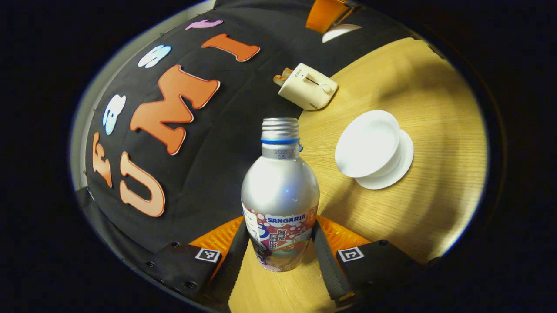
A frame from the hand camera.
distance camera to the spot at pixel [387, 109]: 17 cm
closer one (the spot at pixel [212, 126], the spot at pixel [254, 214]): the spot at pixel [254, 214]
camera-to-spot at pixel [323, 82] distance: 36 cm
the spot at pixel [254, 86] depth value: 54 cm
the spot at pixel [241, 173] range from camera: 55 cm
